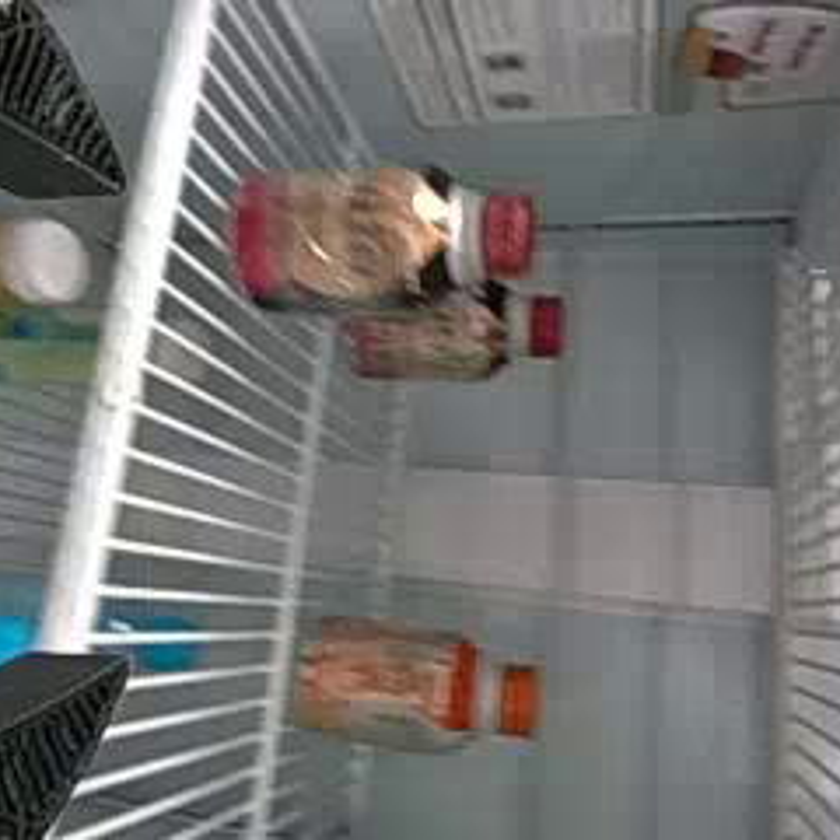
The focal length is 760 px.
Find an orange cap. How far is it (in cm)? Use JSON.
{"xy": [523, 677], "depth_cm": 40.0}
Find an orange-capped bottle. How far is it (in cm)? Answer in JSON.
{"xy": [400, 691], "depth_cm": 39.5}
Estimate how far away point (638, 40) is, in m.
0.39
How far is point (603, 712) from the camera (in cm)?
52.7
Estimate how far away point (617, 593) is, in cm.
52.4
